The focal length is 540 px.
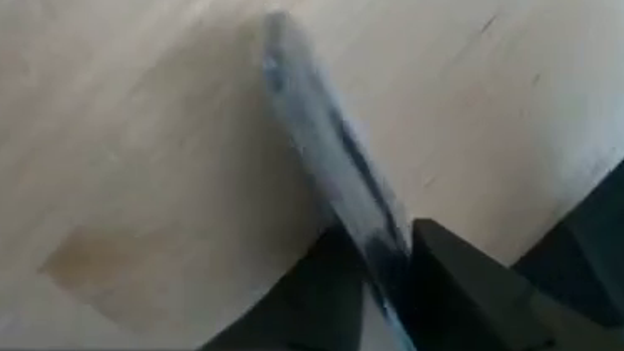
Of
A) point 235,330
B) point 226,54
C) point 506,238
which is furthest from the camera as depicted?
point 506,238

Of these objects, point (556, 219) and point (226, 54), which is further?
point (556, 219)

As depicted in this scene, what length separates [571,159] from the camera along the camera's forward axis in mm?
149

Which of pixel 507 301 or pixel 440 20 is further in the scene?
pixel 440 20

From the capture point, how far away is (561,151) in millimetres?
146

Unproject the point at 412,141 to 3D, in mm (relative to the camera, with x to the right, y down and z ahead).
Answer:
(22, -7, 116)

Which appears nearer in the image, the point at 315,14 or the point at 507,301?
the point at 507,301

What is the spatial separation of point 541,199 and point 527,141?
0.02m

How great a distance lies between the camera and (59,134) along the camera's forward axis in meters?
0.08

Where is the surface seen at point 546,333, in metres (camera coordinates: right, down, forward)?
(0.028, 0.019, 0.063)

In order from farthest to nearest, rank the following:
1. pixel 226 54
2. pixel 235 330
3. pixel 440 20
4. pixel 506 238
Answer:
pixel 506 238
pixel 440 20
pixel 226 54
pixel 235 330

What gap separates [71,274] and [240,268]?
0.091 ft

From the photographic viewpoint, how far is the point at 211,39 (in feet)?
0.29

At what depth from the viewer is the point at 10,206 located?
0.252ft

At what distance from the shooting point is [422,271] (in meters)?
0.09

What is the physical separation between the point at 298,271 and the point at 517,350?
3.3cm

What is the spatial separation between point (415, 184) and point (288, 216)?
0.107 feet

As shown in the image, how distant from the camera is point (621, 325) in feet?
0.36

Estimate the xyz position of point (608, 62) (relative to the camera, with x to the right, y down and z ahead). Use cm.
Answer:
(8.7, -3.3, 15.3)

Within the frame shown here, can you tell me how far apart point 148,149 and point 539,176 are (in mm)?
104

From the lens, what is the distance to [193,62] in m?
0.09

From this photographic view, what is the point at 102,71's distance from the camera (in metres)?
0.08

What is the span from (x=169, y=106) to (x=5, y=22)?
0.03 meters
